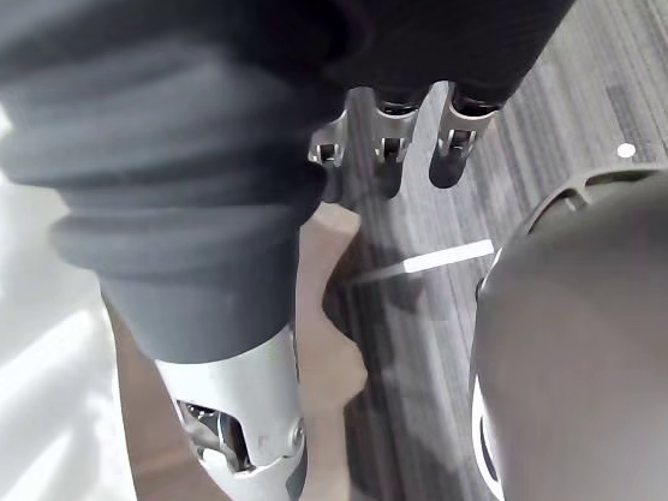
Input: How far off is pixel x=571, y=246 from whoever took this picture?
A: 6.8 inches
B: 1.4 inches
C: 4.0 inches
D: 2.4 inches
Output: C
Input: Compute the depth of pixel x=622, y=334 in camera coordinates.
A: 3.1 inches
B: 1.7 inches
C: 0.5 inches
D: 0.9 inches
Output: A
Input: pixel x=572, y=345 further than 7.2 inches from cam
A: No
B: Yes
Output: A
